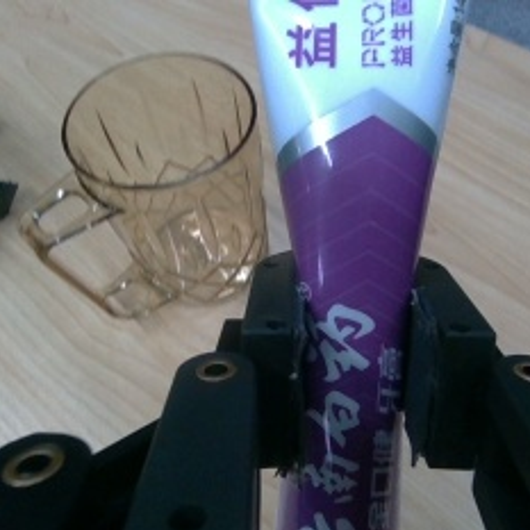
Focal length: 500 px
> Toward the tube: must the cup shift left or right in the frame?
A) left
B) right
B
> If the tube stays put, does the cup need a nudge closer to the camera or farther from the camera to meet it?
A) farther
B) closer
B
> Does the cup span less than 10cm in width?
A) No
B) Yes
B
